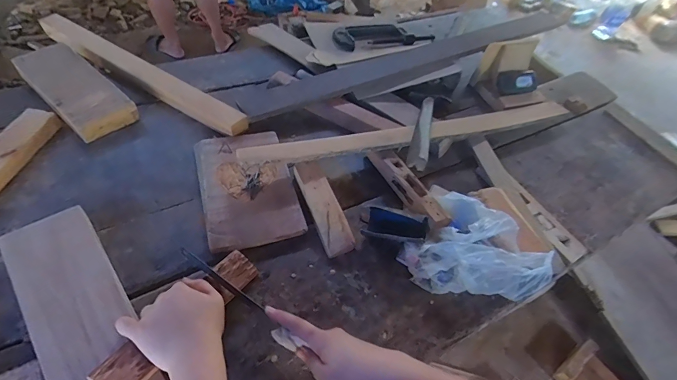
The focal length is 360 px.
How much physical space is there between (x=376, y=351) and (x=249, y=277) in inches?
8.25

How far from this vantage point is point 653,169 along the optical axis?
87.1 centimetres

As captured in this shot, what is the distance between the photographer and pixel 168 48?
2.057 m

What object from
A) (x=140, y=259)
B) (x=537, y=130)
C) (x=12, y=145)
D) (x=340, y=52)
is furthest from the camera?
(x=340, y=52)

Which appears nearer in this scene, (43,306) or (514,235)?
(43,306)

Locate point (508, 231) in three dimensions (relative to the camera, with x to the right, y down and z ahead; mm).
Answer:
(258, 62, 547)

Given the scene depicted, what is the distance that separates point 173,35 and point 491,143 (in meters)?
1.892

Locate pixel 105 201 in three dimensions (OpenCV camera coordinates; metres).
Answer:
(-0.378, 0.018, 0.585)

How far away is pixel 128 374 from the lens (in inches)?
15.33

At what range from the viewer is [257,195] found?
606mm

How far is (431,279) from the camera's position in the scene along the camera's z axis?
1.791 ft

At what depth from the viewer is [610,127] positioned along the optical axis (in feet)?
3.057

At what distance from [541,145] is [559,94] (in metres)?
0.303

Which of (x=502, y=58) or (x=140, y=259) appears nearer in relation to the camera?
(x=140, y=259)

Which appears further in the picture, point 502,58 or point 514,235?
point 502,58

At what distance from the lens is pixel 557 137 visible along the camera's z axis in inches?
33.72

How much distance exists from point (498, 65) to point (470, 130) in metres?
0.235

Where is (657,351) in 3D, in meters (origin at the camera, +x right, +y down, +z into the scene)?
(1.162, 0.589, 1.313)

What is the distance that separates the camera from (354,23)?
7.857 feet

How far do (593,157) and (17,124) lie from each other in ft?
3.843

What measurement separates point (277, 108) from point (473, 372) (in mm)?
1069

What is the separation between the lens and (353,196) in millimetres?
655

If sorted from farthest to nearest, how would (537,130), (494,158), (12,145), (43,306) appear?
(537,130) → (494,158) → (12,145) → (43,306)
